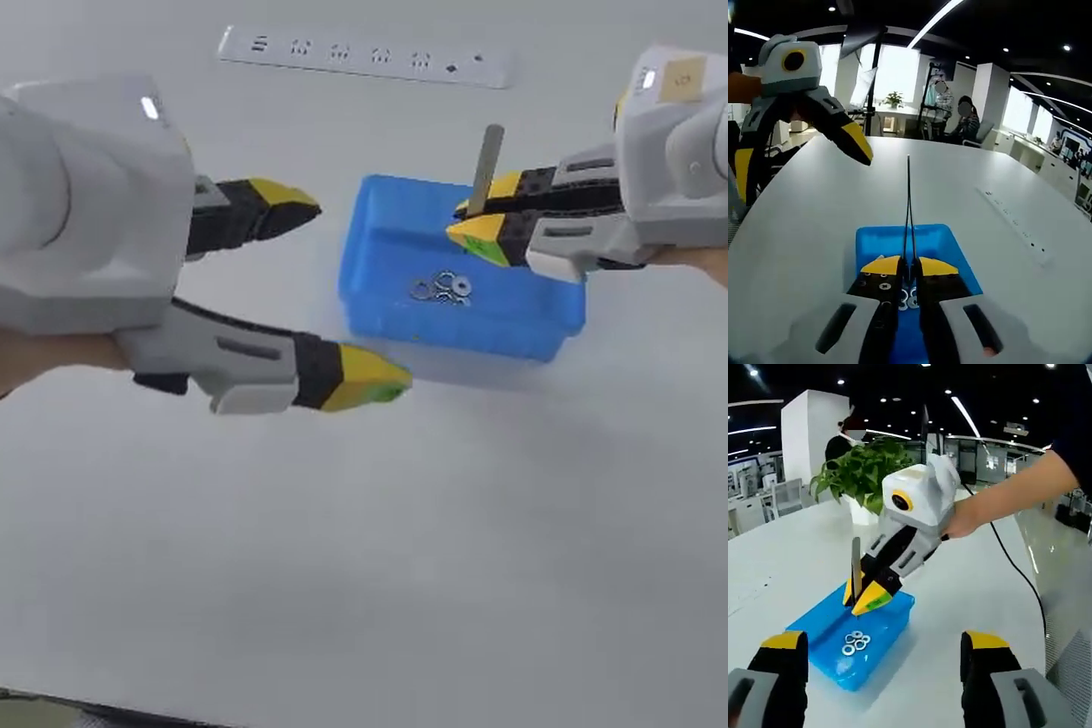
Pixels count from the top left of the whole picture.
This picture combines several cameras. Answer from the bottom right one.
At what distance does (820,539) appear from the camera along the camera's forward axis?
0.58 metres

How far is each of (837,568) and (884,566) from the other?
252 millimetres

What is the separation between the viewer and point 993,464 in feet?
16.40

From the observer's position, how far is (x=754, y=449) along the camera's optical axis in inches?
131.97

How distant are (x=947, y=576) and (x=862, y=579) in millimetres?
254

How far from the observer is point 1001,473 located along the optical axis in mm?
5001

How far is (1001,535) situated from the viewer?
0.65 meters

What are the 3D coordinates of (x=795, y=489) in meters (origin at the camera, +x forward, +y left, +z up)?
(2.118, 1.572, 0.816)

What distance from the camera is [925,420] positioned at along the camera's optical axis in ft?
5.19

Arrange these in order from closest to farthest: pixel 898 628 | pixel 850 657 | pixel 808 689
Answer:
pixel 808 689
pixel 850 657
pixel 898 628

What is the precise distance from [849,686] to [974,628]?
0.21 m

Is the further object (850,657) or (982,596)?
(982,596)

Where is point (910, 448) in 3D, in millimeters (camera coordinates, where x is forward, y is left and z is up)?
(5350, -119, 3132)

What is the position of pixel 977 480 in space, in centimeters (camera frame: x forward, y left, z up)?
(539.4, -223.4, 207.8)

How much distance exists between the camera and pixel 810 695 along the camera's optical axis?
0.492 feet

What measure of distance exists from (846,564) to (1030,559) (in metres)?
0.55

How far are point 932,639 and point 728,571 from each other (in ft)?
2.01

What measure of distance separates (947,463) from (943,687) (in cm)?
26.6

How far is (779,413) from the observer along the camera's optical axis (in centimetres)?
263.0

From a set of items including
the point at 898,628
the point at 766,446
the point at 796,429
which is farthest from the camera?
the point at 766,446

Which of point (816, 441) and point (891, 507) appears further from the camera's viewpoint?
point (816, 441)

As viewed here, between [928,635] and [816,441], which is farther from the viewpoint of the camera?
[816,441]

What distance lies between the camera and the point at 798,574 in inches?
15.27
